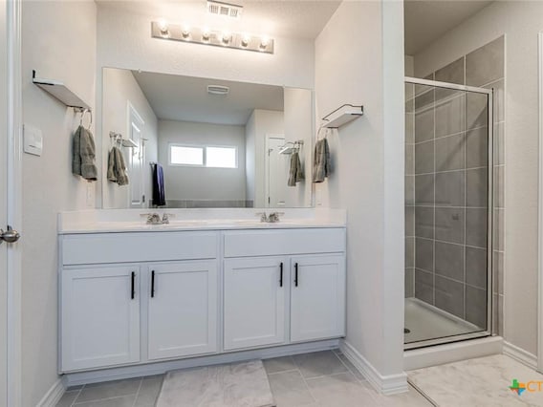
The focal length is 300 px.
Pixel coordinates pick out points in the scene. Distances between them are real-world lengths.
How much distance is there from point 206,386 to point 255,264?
725 millimetres

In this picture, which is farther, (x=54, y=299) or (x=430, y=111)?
(x=430, y=111)

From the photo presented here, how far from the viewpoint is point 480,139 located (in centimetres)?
210

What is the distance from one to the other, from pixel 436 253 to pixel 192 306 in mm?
2014

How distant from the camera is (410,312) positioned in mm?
2453

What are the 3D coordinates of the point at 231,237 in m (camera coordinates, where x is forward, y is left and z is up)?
(1.87, 0.25, -0.21)

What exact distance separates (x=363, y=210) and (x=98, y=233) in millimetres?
1544

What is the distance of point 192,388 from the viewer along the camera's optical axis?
1657mm

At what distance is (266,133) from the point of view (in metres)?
2.46

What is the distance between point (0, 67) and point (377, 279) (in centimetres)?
195

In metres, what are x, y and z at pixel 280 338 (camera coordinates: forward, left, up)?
(1.92, -0.06, -0.88)

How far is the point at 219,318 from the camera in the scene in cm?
184

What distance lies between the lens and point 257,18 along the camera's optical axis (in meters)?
2.25

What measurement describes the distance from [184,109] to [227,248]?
1199mm

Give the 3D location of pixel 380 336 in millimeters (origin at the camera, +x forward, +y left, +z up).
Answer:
(1627, -610, -748)

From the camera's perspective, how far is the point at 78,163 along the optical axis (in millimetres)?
1802

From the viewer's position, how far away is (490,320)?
6.54ft

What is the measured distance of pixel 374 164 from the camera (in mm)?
1682

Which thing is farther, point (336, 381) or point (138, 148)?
point (138, 148)

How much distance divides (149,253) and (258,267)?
2.15 ft
